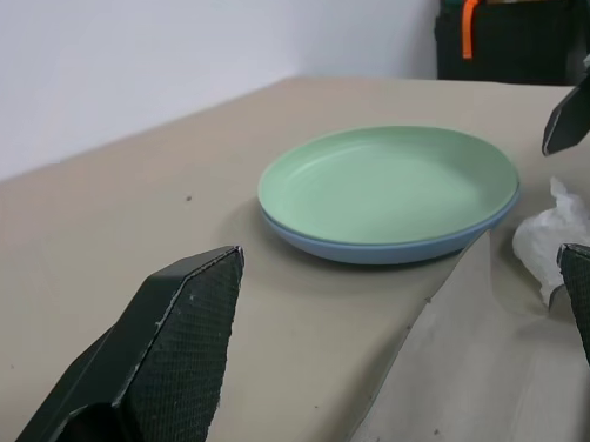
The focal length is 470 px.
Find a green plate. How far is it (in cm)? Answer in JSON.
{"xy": [386, 180], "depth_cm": 37.7}
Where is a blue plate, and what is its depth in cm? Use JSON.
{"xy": [373, 249], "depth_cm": 26.3}
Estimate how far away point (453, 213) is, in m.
0.317
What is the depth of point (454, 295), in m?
0.225
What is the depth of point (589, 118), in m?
0.293
